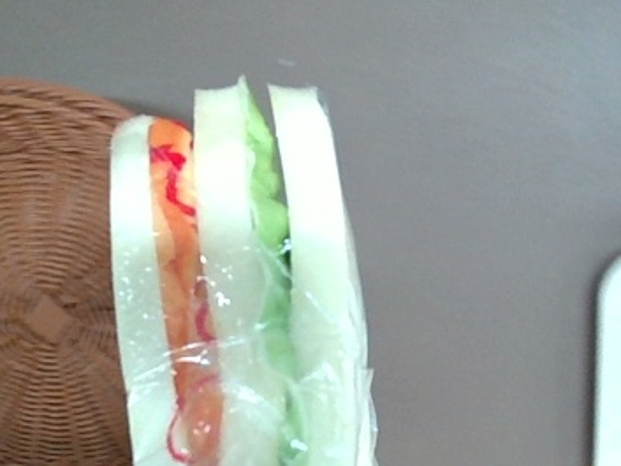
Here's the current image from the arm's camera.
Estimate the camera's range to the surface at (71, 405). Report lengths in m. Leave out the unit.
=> 0.453
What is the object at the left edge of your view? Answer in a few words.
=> A woven wicker basket
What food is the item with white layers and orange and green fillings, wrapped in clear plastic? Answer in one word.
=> Sandwich
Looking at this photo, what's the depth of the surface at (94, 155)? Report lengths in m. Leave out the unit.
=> 0.431
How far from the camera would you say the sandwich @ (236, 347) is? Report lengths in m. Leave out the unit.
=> 0.126
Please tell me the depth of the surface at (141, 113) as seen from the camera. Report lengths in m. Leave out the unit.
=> 0.443
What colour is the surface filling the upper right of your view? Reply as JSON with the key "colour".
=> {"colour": "grey"}
